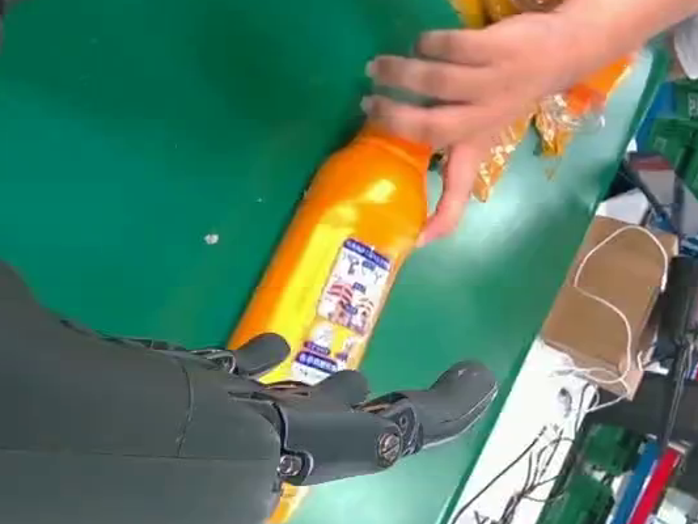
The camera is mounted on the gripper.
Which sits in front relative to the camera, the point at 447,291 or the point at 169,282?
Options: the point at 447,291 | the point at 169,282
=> the point at 169,282
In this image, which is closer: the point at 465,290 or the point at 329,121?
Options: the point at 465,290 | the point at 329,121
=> the point at 329,121
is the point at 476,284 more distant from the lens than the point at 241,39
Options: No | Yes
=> Yes
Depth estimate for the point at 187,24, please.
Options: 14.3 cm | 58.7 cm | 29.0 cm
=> 29.0 cm
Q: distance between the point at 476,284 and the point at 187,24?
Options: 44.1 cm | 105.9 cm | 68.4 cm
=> 44.1 cm
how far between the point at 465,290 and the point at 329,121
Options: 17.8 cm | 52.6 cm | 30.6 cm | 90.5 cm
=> 30.6 cm
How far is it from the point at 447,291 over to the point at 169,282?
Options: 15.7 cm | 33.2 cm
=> 33.2 cm
